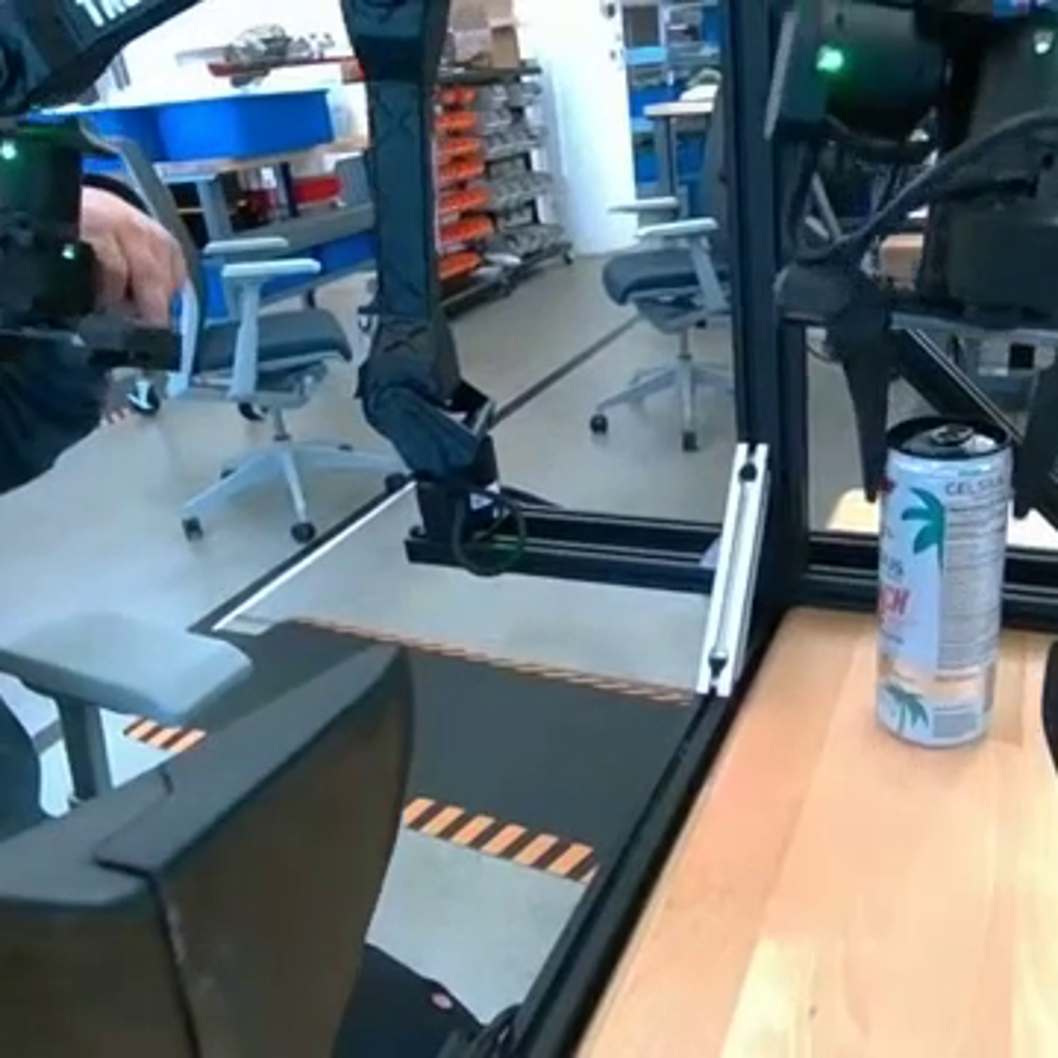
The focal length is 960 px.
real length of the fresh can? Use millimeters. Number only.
161
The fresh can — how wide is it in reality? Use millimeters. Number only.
56
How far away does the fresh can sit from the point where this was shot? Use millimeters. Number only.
432
